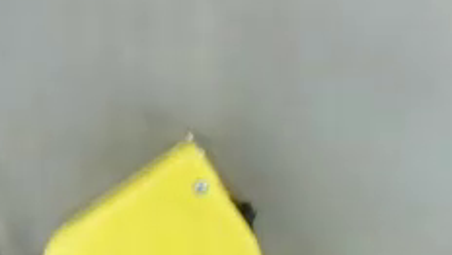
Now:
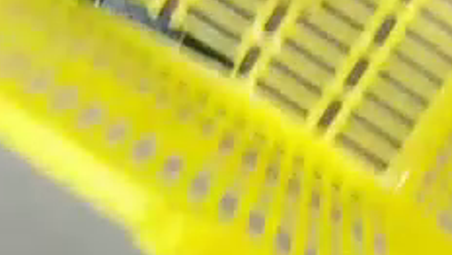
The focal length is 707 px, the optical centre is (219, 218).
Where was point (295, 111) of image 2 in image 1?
out of view
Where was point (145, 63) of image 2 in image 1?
out of view
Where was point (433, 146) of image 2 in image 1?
out of view
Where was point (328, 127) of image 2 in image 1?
out of view
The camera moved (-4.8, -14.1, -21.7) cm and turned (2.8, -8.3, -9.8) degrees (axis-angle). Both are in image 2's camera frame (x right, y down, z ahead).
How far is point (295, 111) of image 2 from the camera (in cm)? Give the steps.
In image 1: out of view, so can't triangulate
Estimated depth ≈ 38.6 cm
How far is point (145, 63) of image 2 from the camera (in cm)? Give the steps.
In image 1: out of view, so can't triangulate
Estimated depth ≈ 35.8 cm
